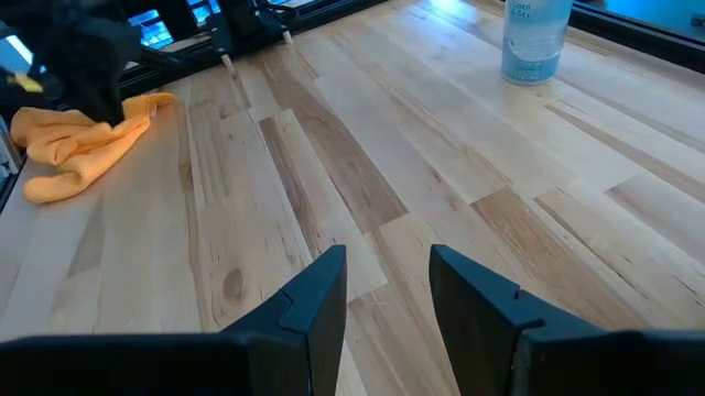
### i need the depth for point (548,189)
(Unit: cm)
28.7 cm

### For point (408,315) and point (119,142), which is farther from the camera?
point (119,142)

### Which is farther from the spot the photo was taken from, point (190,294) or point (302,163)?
point (302,163)

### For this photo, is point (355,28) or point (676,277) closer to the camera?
point (676,277)

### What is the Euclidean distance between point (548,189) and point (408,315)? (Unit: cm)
15.4 cm

